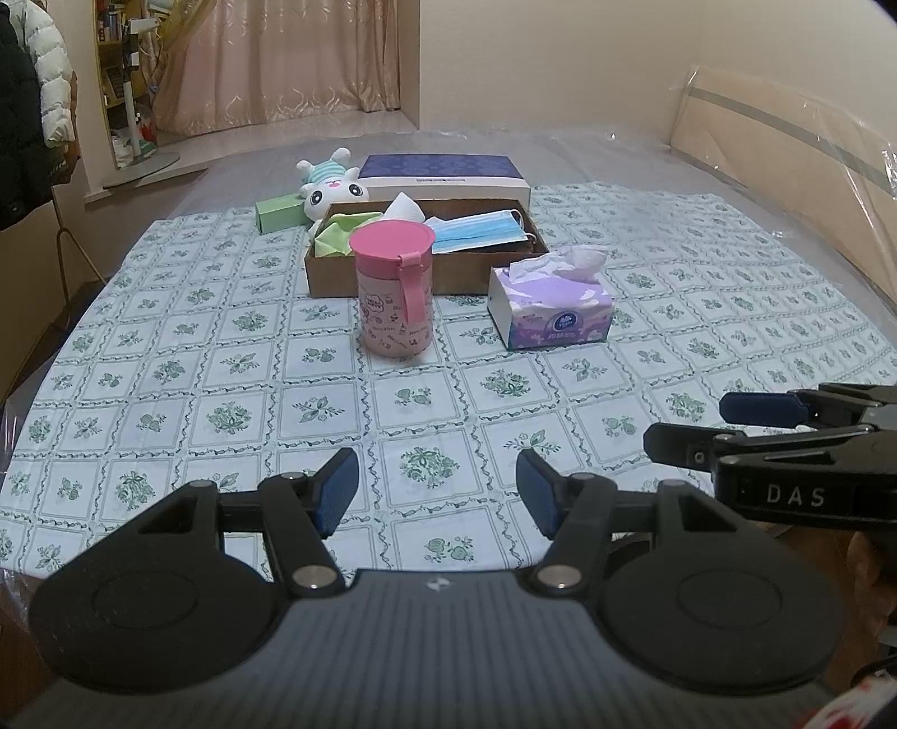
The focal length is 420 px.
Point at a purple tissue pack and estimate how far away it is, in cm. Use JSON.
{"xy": [552, 306], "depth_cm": 46.3}
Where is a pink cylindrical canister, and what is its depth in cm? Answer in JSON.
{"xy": [394, 292], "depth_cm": 43.1}
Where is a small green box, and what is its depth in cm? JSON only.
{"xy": [278, 213], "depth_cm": 74.3}
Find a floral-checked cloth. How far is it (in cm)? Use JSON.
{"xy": [223, 415], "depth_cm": 40.7}
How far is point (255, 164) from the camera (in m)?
1.14
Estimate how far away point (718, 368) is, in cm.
46.6
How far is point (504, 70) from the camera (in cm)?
134.9
